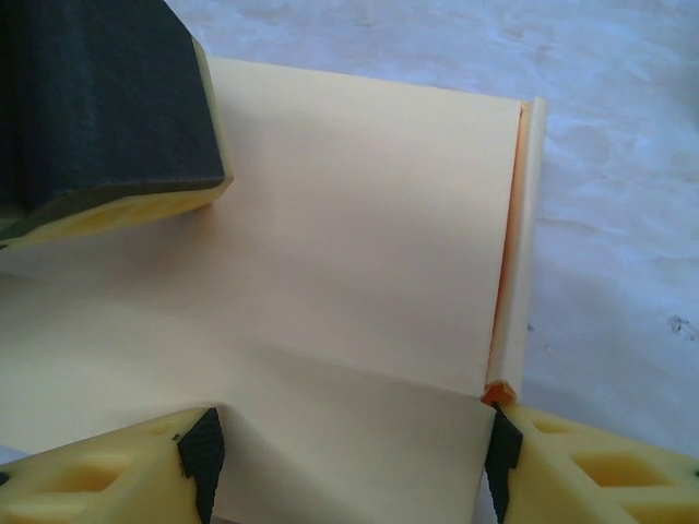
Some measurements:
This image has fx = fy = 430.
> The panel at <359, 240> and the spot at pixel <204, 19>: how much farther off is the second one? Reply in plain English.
The spot at pixel <204, 19> is more remote from the camera than the panel at <359, 240> by 154mm.
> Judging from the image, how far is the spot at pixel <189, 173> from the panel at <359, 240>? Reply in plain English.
The 3D distance between the spot at pixel <189, 173> and the panel at <359, 240> comes to 50mm.
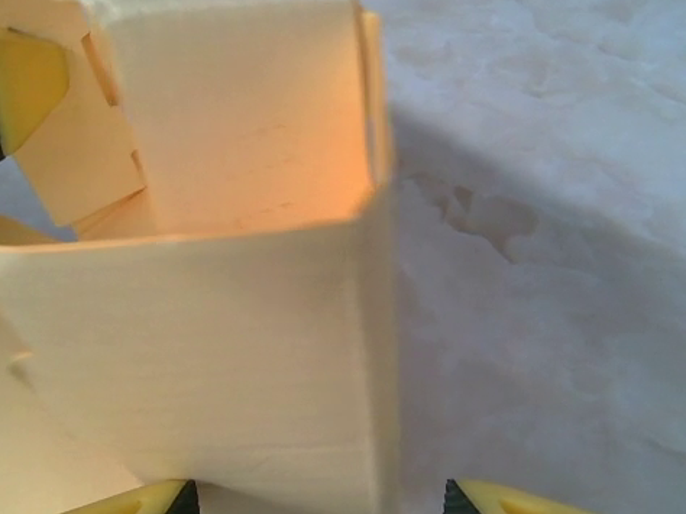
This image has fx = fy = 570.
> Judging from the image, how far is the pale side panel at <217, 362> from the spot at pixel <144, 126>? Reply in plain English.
The 3D distance between the pale side panel at <217, 362> and the spot at pixel <144, 126> comes to 31mm.
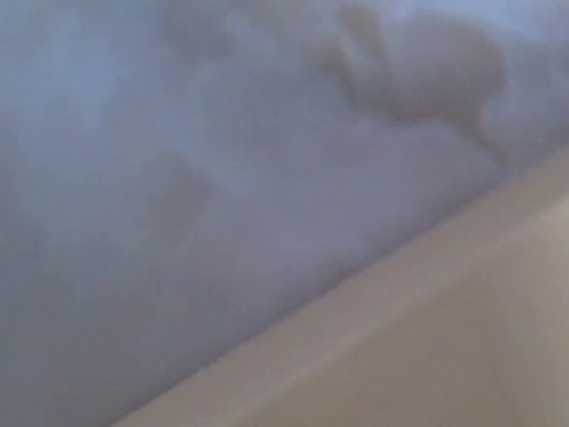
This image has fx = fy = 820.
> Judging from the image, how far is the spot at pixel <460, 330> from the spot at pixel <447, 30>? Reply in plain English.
The 3D distance between the spot at pixel <460, 330> and the spot at pixel <447, 30> comes to 80mm.
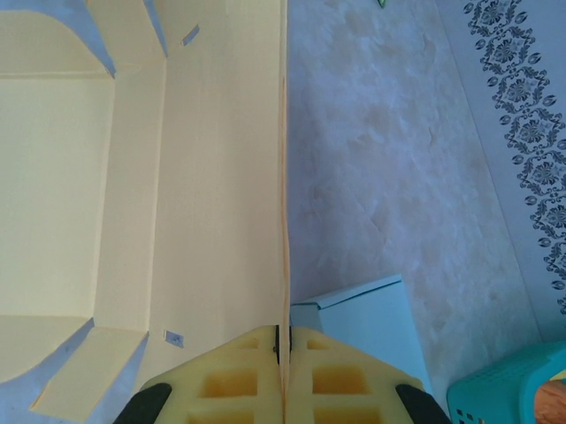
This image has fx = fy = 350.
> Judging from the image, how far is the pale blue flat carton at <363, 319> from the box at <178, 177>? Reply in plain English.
The 3D distance between the pale blue flat carton at <363, 319> and the box at <178, 177> comes to 206mm.
